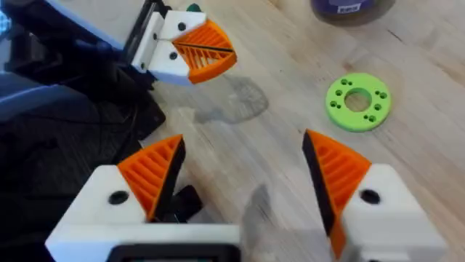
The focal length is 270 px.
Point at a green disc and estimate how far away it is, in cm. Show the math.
Position in the image: (360, 83)
Edges: (336, 80), (380, 123)
Size in the image = sqrt((380 - 336)**2 + (123 - 80)**2) = 62 px
Real size ~ 8.9 cm
Distance from the camera = focal length * real size / size in the image = 270 * 8.9 / 62 = 38.8 cm
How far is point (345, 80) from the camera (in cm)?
40.8
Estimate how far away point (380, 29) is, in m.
0.43
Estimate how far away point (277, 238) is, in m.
0.40
